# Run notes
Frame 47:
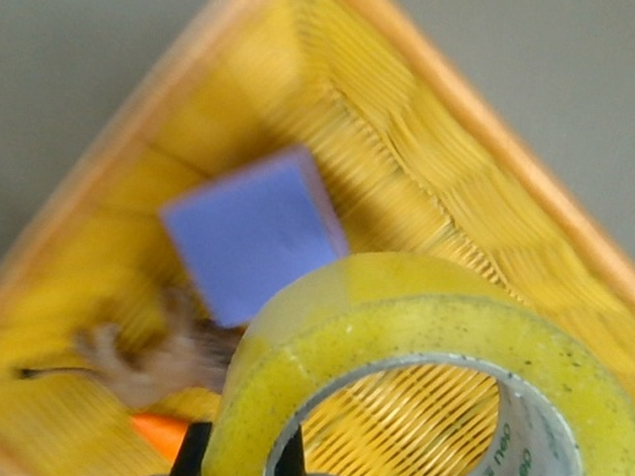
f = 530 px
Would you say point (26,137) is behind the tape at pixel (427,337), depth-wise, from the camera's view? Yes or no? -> yes
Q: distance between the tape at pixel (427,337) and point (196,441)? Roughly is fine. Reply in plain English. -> From the tape at pixel (427,337) to point (196,441) it is 7 cm.
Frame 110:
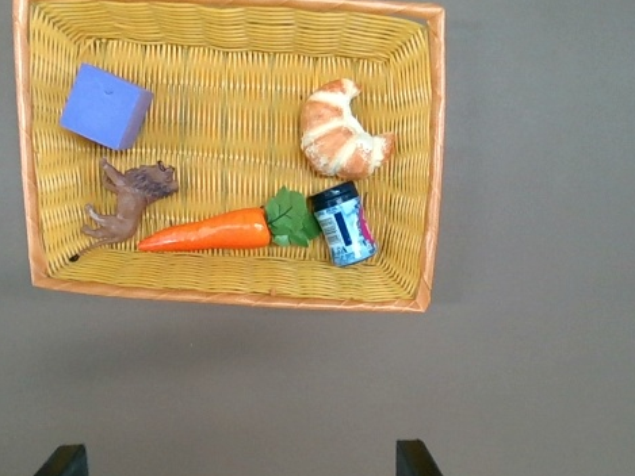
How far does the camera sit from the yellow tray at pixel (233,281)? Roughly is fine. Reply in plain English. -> The range from the camera to the yellow tray at pixel (233,281) is 52 cm.
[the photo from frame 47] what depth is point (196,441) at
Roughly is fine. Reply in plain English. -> The camera sees point (196,441) at a depth of 14 cm.
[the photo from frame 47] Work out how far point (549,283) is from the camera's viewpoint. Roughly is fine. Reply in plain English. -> The distance from the camera to point (549,283) is 26 cm.
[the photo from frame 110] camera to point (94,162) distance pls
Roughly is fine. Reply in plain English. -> Relative to the camera, point (94,162) sits at a depth of 54 cm.
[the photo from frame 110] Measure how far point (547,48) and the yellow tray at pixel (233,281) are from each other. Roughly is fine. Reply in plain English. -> The actual distance between point (547,48) and the yellow tray at pixel (233,281) is close to 40 cm.
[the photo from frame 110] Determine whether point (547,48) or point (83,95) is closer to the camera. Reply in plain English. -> Of point (547,48) and point (83,95), the camera is closer to point (83,95).
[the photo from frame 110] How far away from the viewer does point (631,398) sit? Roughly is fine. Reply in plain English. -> The camera is separated from point (631,398) by 60 cm.
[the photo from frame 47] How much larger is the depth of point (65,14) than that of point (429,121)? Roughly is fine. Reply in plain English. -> Along the optical axis, point (65,14) lies beyond point (429,121) by 5 cm.
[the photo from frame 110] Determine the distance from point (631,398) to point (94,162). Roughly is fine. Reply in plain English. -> Measured in 3D, the distance from point (631,398) to point (94,162) is 65 cm.
